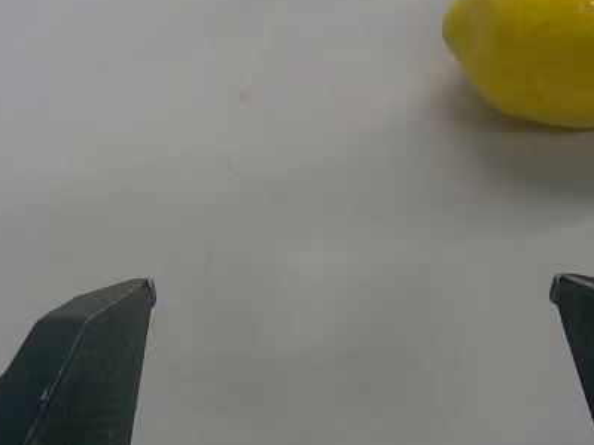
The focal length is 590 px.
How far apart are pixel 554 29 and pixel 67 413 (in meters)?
0.122

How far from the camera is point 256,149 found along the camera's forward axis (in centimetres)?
17.9

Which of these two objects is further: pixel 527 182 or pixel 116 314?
pixel 527 182

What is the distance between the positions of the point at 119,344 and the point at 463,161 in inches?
4.11

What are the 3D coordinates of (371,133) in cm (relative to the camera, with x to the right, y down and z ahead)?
(2.1, -2.5, 17.0)

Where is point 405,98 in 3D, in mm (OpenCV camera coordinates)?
(31, -35, 171)

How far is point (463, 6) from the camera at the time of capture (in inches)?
6.17

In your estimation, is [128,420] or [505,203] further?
[505,203]

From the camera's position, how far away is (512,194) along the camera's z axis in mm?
144

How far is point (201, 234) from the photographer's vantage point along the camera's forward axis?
168mm

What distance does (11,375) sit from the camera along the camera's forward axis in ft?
0.209

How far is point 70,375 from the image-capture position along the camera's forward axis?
0.217ft

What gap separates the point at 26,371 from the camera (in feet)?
0.210

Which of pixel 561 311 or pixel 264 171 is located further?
pixel 264 171

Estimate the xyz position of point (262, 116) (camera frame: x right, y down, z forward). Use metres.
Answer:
(-0.011, -0.033, 0.186)

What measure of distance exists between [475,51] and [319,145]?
49 mm

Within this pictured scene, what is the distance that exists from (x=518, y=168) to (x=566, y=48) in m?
0.030

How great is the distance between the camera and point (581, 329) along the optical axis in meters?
0.092

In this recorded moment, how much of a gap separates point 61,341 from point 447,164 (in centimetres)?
11.4

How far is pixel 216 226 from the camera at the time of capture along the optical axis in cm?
16.8
